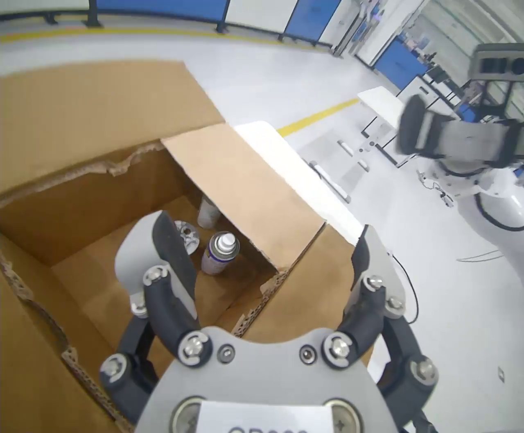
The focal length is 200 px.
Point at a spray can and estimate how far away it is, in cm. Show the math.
Pixel: (219, 256)
Opposite edges: (206, 247), (232, 260)
Size in pixels = √((232 − 206)² + (260 − 247)²) = 29 px
True size ≈ 4.2 cm
Depth = focal length × true size ÷ size in pixels = 200 × 4.2 ÷ 29 = 29.0 cm
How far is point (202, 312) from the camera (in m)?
0.311
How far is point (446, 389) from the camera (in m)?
1.206
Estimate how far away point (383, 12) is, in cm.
364.4
